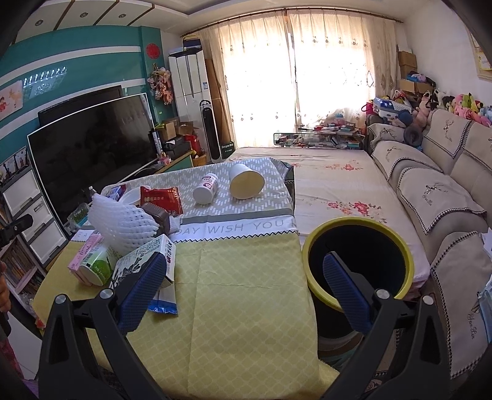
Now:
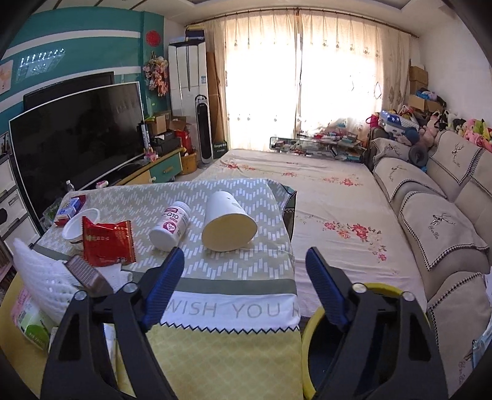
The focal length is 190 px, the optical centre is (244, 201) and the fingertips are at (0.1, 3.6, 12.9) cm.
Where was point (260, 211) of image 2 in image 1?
[266, 176]
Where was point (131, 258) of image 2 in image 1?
[179, 211]
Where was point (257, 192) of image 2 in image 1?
[263, 165]
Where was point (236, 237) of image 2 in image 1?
[251, 188]
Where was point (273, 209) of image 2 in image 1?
[275, 173]
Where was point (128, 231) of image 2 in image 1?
[177, 193]
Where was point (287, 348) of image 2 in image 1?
[290, 242]
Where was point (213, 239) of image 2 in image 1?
[237, 191]
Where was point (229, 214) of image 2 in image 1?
[246, 171]
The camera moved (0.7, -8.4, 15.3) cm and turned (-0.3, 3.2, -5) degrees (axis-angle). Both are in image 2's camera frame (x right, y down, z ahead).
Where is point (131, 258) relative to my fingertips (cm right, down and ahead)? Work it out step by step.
In image 1: (179, 211)
Lens distortion: too large to triangulate
Depth ≈ 25.0 cm
Right of the camera ≈ -17.8 cm
Down from the camera ≈ 9.0 cm
Offset = (right, down, depth) − fingertips = (-17.8, 9.0, 25.0) − (0.1, 3.6, 12.9) = (-17.9, 5.4, 12.1) cm
If I closed now, would that point be between the fingertips? no
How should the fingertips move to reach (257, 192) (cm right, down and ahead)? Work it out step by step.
In image 1: (263, 165)
Lens distortion: small
Without the rotation = (263, 165) rotated by (0.3, -3.2, 5) degrees = (255, 165)
Shift in y = 165 − 192 = -27 px
Pixels from centre = 165 − 201 = -36 px
Depth = (focal length × move down − pixels from centre × move ahead) ÷ shift = (190 × (-8.4) − (-36) × 15.3) ÷ (-27) = (-1596 − (-550.8)) ÷ (-27) = -1045.2 ÷ (-27) = 38.7 cm
Right of the camera = (x − centre x) × depth ÷ focal length = (257 − 244) × 38.7 ÷ 190 = 2.6 cm
Down from the camera = (y − centre y) × depth ÷ focal length = (192 − 201) × 38.7 ÷ 190 = -1.8 cm
Offset = (right, down, depth) − fingertips = (2.6, -1.8, 38.7) − (0.1, 3.6, 12.9) = (2.5, -5.4, 25.8) cm
If I closed now, would that point be between the fingertips? no
